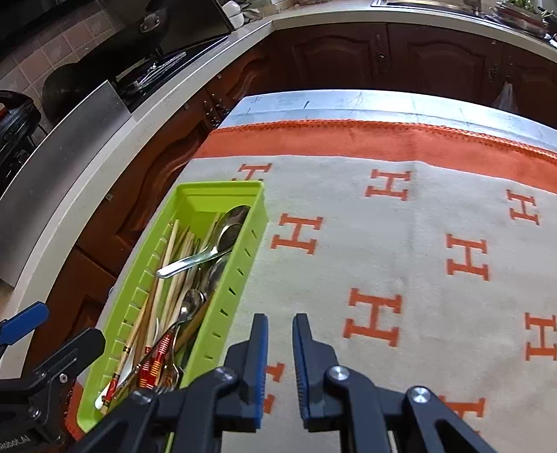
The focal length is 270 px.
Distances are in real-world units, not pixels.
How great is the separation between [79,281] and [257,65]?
69.0cm

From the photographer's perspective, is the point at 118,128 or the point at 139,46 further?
the point at 139,46

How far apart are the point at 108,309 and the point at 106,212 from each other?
155 mm

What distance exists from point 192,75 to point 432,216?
0.48 m

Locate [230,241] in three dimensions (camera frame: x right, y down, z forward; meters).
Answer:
(-0.049, 0.015, 0.270)

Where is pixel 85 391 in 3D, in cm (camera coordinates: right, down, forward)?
(-19.1, 15.4, 17.1)

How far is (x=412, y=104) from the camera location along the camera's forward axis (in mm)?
371

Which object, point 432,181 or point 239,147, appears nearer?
point 432,181

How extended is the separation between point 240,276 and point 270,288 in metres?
0.03

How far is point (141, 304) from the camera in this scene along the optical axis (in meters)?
0.25

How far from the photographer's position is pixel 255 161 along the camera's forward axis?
1.186ft

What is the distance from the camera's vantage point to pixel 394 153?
305 mm

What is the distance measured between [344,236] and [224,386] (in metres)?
0.20

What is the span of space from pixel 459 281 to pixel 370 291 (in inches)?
3.34

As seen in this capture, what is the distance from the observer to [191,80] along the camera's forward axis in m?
0.45

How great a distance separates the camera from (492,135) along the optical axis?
0.29 m

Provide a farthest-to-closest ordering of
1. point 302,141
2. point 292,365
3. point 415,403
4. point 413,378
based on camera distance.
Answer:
1. point 302,141
2. point 292,365
3. point 413,378
4. point 415,403

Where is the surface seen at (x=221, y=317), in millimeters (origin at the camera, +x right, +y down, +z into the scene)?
(-48, 76, 212)

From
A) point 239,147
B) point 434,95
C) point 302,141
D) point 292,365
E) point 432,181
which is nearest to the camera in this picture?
point 292,365

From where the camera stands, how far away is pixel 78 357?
0.10 m

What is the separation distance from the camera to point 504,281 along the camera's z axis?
6.97 inches

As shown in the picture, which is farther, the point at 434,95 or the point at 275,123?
the point at 434,95

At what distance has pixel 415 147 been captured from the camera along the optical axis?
0.979 ft
